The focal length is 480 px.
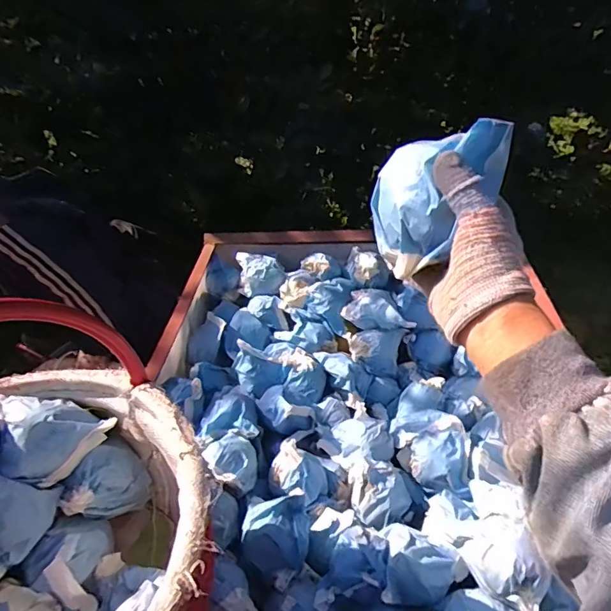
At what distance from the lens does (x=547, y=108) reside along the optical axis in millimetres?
1867

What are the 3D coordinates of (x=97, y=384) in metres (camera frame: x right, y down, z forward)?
(-0.248, 0.094, 0.572)

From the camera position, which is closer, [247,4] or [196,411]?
[196,411]

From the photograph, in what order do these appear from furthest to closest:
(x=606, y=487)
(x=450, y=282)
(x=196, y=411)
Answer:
1. (x=196, y=411)
2. (x=450, y=282)
3. (x=606, y=487)

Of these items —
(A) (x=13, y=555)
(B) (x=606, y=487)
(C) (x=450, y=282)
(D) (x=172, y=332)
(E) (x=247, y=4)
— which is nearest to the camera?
(B) (x=606, y=487)

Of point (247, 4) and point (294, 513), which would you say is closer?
point (294, 513)

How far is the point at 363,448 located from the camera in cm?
81.5

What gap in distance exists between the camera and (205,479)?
437mm

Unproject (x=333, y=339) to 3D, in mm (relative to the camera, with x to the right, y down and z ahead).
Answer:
(64, 76, 1072)

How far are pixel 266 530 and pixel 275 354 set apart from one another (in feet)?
1.435

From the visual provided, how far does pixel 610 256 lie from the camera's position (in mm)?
2203

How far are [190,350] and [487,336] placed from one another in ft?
2.954

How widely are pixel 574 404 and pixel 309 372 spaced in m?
0.735

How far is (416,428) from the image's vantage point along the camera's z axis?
0.901m

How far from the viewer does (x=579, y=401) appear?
261mm

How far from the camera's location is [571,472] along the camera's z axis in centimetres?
24.7

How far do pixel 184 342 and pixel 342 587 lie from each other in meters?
0.670

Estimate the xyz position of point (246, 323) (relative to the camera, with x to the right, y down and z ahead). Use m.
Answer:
(-0.140, 0.043, 1.134)

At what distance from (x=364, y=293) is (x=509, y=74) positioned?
1399mm

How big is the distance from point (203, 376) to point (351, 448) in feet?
1.074

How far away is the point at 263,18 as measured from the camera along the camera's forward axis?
152.1cm

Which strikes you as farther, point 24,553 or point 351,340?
point 351,340

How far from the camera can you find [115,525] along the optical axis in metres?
0.577
